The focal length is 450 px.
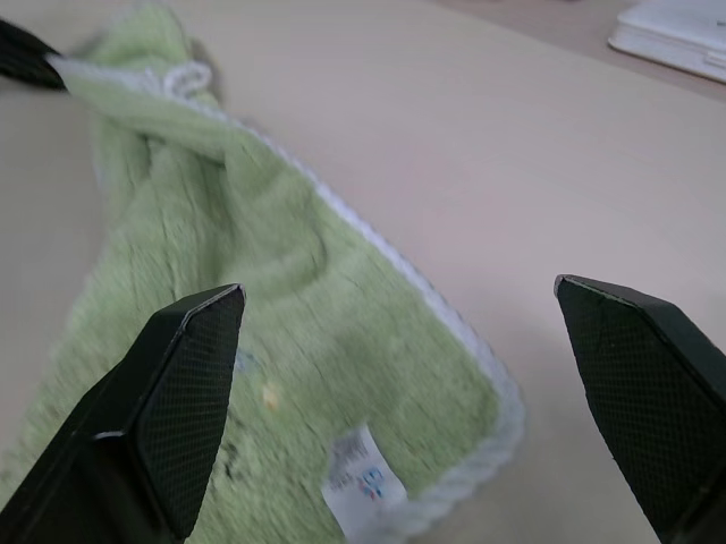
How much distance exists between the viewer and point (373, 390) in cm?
16.2

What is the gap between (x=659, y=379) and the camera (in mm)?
68

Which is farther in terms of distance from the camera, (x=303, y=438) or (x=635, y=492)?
(x=303, y=438)

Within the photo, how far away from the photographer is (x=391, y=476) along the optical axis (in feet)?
0.469

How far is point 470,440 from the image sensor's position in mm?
148

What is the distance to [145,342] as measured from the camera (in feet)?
0.226

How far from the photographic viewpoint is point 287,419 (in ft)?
0.514

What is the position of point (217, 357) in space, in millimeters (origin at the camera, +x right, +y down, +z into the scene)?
(-26, 16, 84)

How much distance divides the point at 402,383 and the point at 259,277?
77mm

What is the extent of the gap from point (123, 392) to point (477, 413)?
0.123 meters

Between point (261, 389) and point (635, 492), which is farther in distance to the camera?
point (261, 389)

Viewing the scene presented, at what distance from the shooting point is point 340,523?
13.4cm

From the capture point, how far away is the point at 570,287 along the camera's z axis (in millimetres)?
98

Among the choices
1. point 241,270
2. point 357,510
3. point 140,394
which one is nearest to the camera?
point 140,394

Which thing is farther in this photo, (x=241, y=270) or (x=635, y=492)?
(x=241, y=270)

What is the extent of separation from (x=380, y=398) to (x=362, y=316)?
0.036m

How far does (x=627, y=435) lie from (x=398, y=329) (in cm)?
10.8

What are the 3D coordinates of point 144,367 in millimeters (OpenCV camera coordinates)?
(-31, 14, 64)

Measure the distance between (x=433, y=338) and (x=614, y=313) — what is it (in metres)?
0.098

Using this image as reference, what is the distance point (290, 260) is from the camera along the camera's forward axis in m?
0.201

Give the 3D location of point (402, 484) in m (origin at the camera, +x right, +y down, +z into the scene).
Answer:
(0.014, 0.068, 0.141)

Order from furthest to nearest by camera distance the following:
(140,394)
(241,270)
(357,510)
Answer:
(241,270)
(357,510)
(140,394)

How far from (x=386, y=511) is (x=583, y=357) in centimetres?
8.1
